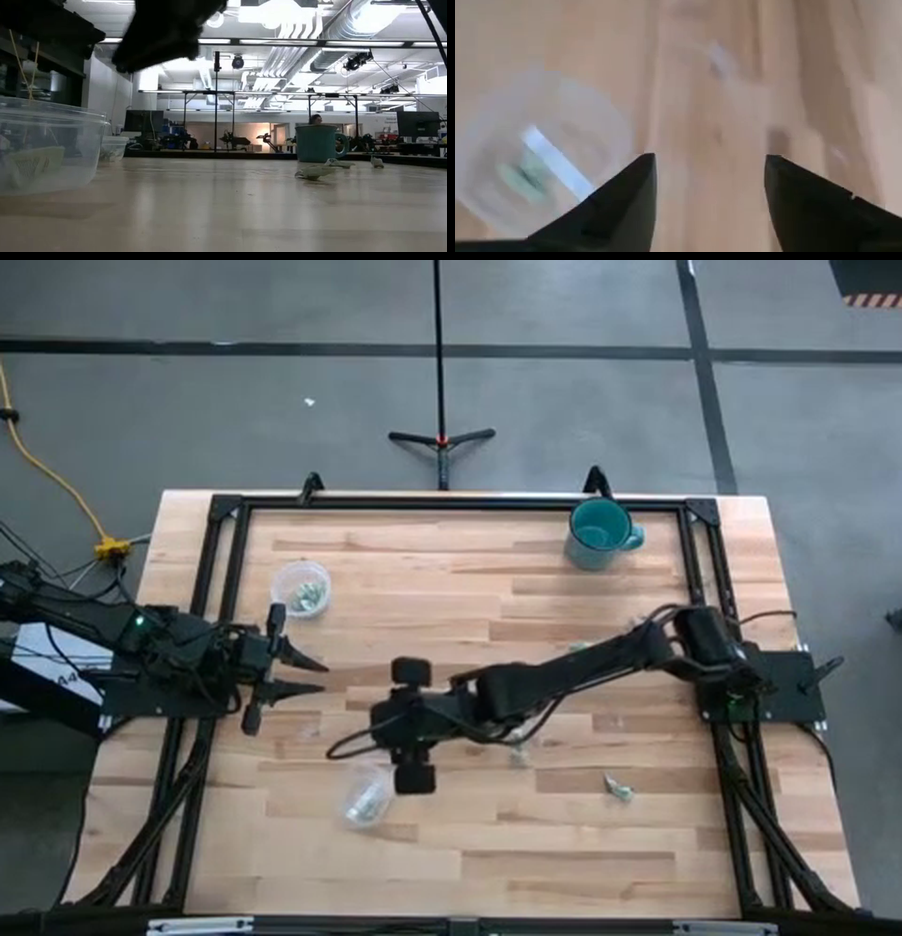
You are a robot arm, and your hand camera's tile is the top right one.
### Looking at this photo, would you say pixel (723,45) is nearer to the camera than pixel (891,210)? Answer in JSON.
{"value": false}

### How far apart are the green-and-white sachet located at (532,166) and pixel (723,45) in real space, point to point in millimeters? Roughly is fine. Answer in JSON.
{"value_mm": 177}

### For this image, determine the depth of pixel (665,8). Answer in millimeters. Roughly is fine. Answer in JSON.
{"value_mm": 295}

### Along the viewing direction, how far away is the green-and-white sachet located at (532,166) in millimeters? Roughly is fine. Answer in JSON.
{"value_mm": 232}

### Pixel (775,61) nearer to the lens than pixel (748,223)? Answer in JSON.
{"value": false}

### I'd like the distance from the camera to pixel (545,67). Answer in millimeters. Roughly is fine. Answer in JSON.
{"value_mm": 263}

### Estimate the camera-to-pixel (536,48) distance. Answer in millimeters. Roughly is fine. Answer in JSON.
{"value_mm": 268}

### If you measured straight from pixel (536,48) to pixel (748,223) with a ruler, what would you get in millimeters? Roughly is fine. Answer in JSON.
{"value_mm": 209}

